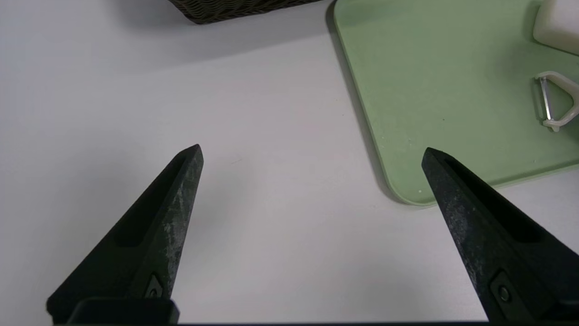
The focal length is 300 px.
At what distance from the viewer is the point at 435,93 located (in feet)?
1.110

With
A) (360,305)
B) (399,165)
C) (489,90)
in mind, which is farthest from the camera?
(489,90)

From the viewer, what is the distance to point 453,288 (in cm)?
28.9

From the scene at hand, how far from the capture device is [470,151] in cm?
32.1

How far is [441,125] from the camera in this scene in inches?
12.93

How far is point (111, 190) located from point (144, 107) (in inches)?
3.84

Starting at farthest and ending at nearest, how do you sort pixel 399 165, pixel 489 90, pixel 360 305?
pixel 489 90 → pixel 399 165 → pixel 360 305

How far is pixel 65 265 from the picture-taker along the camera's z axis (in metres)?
0.293

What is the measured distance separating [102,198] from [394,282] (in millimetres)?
312

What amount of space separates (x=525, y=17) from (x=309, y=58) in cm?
27.5

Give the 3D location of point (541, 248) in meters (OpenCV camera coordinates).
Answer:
(0.062, 0.021, 0.072)

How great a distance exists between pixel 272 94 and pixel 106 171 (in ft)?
0.653

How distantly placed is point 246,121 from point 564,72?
1.236 feet

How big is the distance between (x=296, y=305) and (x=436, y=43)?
33.5cm

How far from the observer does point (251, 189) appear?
1.025ft

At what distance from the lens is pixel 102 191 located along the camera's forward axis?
311 millimetres

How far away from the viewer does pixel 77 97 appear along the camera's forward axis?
0.338 metres

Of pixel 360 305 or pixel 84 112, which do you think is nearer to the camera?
pixel 360 305

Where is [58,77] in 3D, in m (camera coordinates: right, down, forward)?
(-0.271, -0.099, 0.344)

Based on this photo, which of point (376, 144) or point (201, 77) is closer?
point (376, 144)

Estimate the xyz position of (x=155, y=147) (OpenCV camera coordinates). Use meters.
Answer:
(-0.147, -0.017, 0.323)

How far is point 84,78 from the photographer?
1.127 ft

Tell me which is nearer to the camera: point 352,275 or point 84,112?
point 352,275
